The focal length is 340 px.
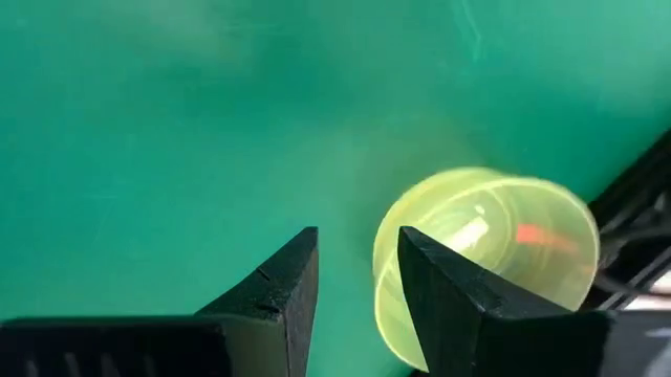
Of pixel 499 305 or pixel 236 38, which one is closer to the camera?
pixel 499 305

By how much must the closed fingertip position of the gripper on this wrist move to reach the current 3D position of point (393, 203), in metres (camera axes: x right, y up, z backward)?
(0.028, 0.009, -0.103)

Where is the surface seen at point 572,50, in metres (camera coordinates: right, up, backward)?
(0.132, 0.075, -0.184)

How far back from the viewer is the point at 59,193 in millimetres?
189

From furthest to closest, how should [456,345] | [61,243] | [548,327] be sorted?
[61,243] > [456,345] > [548,327]

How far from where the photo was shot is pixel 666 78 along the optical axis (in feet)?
0.642

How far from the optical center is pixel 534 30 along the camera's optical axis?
178 mm

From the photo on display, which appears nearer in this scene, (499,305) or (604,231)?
(499,305)

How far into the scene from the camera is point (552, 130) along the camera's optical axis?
0.662ft

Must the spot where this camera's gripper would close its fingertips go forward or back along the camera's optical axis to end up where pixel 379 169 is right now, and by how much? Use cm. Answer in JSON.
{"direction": "forward", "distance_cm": 9.4}

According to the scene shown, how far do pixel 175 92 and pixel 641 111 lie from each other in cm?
26.8

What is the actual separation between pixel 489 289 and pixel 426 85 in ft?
0.464

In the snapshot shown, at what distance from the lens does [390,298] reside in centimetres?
19.8

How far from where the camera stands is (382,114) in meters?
0.190

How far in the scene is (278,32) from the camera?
6.57 inches

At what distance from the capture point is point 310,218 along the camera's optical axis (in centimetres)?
21.1

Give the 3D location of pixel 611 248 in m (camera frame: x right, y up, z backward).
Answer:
(0.182, -0.039, -0.219)

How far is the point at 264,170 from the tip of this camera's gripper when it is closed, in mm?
104

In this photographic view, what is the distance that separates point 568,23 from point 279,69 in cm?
15.5

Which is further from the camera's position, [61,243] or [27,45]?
[61,243]

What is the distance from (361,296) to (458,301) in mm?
183

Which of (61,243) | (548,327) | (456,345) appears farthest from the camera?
(61,243)

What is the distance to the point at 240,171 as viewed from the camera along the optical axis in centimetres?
19.4

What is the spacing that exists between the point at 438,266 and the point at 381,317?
4.68 inches

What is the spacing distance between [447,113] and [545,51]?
0.199 feet

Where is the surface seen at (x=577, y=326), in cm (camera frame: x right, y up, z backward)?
(3.0, -1.7, -4.1)

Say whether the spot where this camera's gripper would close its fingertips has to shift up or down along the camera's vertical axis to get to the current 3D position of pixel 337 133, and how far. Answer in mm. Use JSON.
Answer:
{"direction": "up", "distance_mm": 49}
